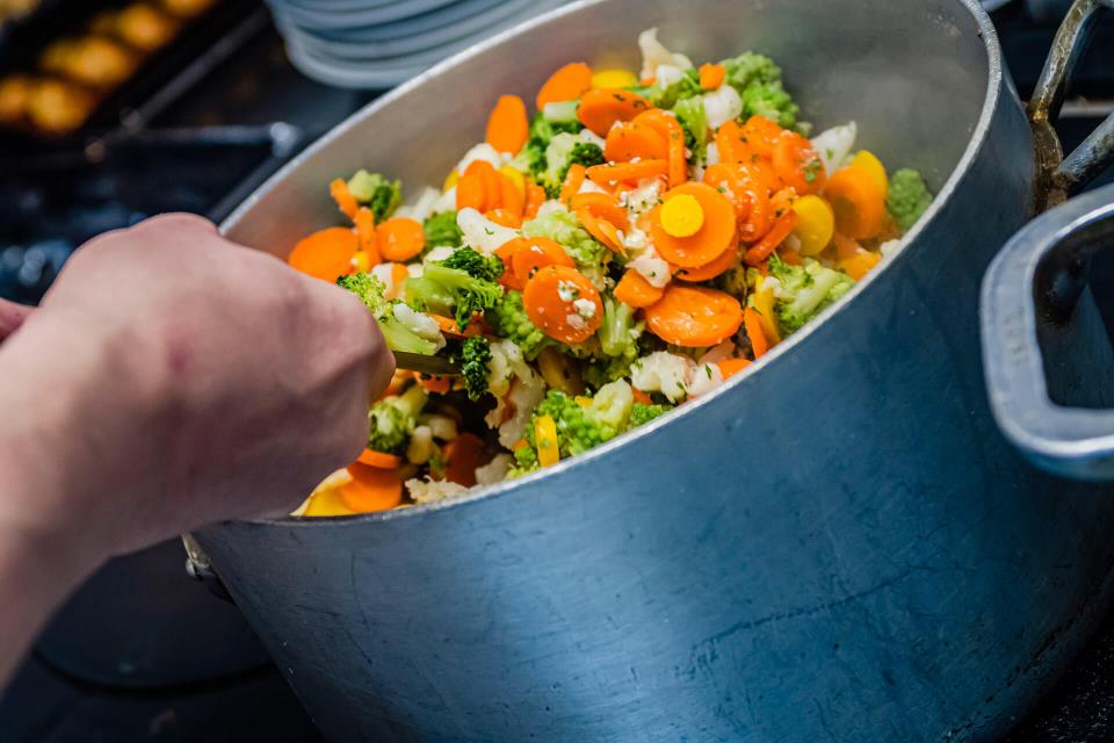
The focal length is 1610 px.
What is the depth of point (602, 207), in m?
0.719
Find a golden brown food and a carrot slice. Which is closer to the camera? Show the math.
Golden brown food: at (58, 106), depth ~ 141.6 cm
Carrot slice: at (694, 316), depth ~ 69.9 cm
Depths: 69.9 < 141.6
Closer: carrot slice
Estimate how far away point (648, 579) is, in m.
0.586
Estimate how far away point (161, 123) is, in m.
1.381
